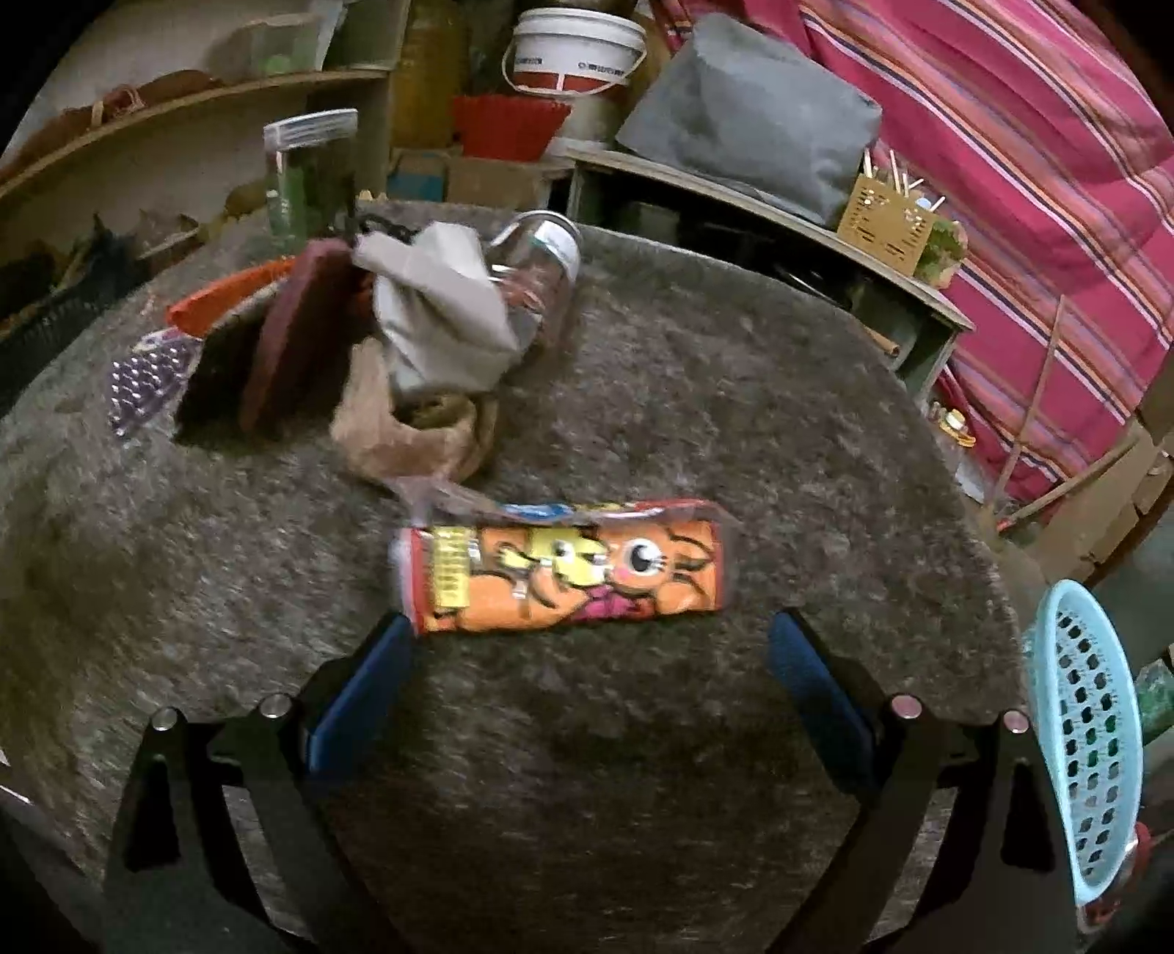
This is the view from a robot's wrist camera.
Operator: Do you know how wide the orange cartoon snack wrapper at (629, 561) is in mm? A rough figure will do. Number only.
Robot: 34
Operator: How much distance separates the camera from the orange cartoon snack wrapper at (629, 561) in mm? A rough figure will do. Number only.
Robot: 131
